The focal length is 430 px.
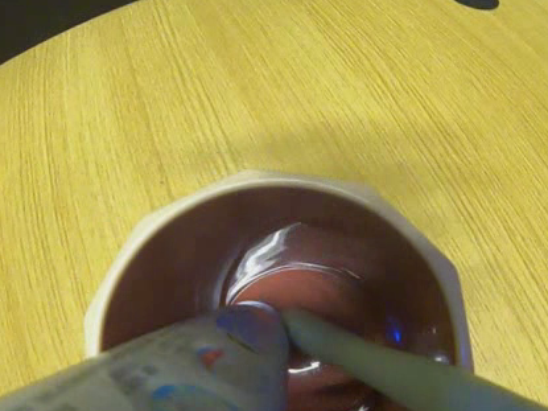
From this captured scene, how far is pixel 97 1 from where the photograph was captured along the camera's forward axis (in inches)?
13.94

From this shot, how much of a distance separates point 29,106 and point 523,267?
1.466 ft

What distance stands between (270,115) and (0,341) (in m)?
0.284

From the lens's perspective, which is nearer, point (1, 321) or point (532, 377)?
point (532, 377)

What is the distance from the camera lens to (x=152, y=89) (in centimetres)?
33.2

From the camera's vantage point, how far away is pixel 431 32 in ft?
1.119

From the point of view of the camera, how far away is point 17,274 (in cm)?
28.2

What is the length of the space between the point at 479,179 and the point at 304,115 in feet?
0.451

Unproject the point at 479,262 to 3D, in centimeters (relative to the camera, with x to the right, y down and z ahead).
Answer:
(13.7, 3.9, 25.4)

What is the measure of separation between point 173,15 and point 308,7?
126 millimetres

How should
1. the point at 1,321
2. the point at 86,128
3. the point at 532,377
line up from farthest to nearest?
the point at 86,128 > the point at 1,321 > the point at 532,377

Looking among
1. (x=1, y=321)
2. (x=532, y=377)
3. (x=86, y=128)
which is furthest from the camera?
(x=86, y=128)

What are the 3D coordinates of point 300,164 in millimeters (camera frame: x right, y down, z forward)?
(18, -33, 292)

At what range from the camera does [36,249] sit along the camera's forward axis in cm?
28.9

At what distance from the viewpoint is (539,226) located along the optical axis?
26.0cm

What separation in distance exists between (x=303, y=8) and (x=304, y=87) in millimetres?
115

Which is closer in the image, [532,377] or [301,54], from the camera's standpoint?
[532,377]

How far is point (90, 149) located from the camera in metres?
0.318

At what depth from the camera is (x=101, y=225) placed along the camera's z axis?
0.953ft

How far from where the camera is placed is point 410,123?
0.299 meters

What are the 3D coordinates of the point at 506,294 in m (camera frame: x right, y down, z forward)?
(0.154, 0.062, 0.244)

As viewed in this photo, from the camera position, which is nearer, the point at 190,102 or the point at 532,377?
the point at 532,377

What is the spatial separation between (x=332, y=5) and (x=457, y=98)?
0.158 metres
